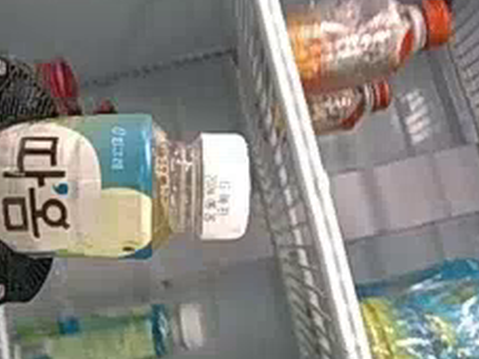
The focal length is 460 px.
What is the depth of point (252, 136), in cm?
60.1
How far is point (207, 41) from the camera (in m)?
0.571
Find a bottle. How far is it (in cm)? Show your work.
Location: (127, 336)
Opposite edges: (12, 356), (200, 326)
Apparent size = √((200 − 12)² + (356 − 326)²) = 190 px
Real size ≈ 17.4 cm
Distance from the camera = focal length × real size ÷ apparent size = 460 × 17.4 ÷ 190 = 42.1 cm
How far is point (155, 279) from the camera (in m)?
0.592
